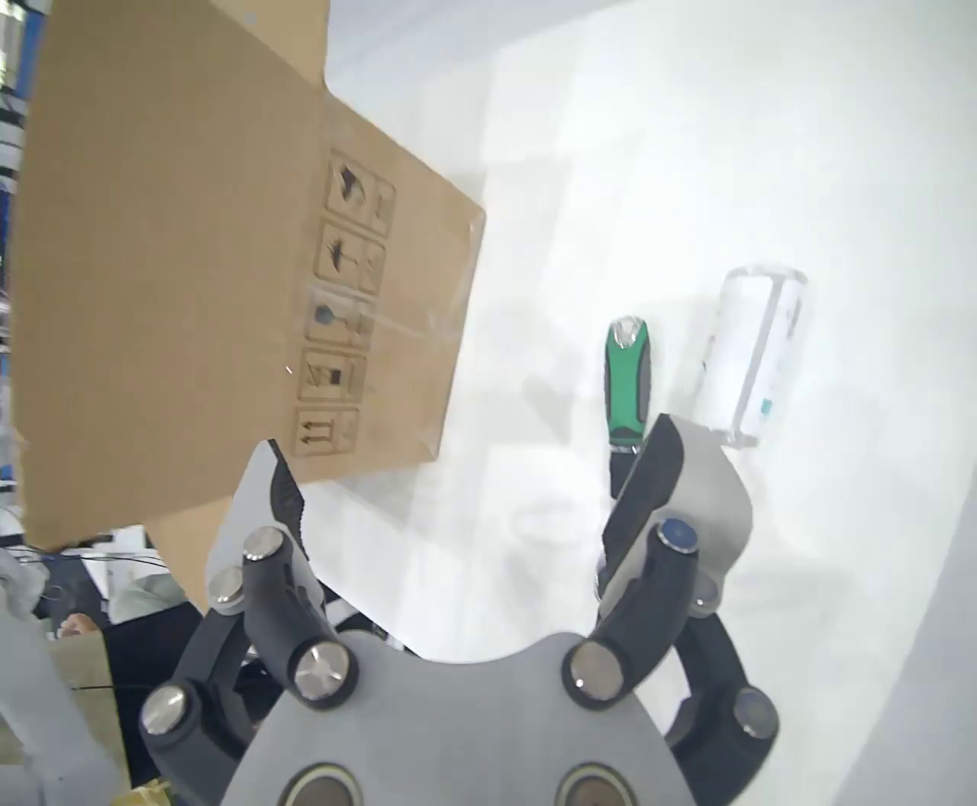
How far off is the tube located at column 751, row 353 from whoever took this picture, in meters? Approx. 0.199 meters
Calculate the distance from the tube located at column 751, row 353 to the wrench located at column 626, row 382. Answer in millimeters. Approx. 72 millimeters
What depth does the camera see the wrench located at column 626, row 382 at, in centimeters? Approx. 24.7 centimeters
